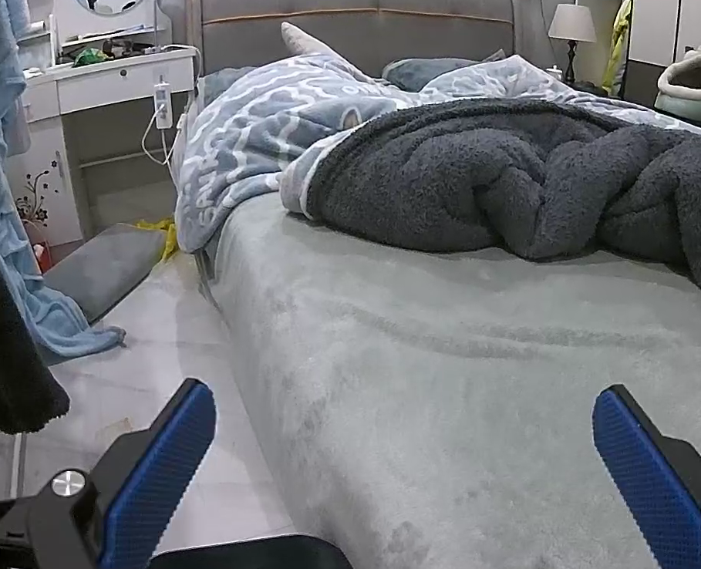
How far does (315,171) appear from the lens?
0.595 m

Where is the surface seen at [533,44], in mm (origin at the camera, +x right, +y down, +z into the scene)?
(958, -1283, 2164)

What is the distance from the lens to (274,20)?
154.5cm

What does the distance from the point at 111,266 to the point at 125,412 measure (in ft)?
1.916

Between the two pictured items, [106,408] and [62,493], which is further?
[106,408]

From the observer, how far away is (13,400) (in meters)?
0.478

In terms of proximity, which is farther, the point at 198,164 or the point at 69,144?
the point at 69,144

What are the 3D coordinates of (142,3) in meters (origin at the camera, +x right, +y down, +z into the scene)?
(-0.828, -1.041, 1.450)

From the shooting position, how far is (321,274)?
544mm

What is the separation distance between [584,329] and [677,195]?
0.697 ft

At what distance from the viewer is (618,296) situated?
456 millimetres

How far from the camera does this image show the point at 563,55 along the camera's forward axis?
226.5 centimetres

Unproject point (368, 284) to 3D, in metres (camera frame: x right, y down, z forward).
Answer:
(0.019, 0.000, 0.511)

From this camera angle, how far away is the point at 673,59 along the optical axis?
71.44 inches

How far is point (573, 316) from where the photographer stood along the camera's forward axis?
16.94 inches

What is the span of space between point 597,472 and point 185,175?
0.889 m

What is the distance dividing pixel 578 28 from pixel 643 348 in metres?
2.411

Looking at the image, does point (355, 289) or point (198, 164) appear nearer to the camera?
point (355, 289)

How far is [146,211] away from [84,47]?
722 millimetres

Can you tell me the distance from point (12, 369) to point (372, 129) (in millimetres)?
557

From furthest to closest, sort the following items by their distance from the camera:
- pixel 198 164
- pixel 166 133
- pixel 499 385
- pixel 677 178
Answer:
pixel 166 133 > pixel 198 164 > pixel 677 178 > pixel 499 385

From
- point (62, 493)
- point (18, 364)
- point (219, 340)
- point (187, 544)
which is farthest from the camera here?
point (219, 340)

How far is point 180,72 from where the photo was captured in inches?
55.58
